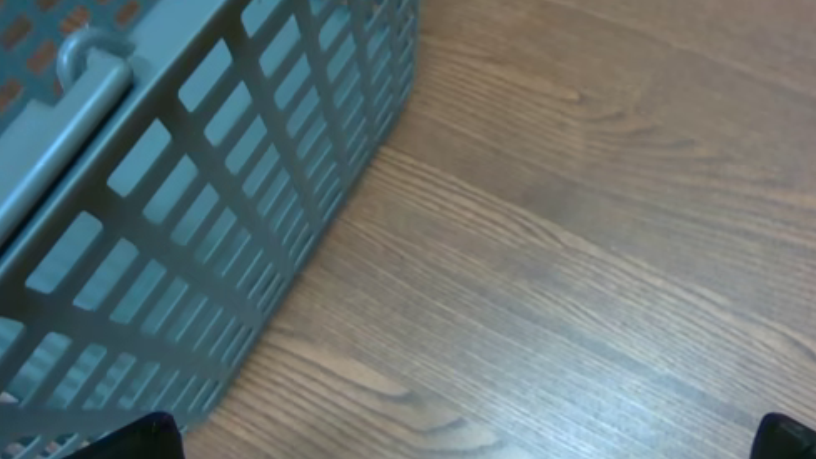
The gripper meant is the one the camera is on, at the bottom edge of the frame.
Tell me how far into the scene the basket located at <117, 237> sits, measured from the camera. Roughly is fine.

7 in.

How far across, left or right, is the basket located at <117, 237> from the jaws? Roughly is fine.

Left 4 in.

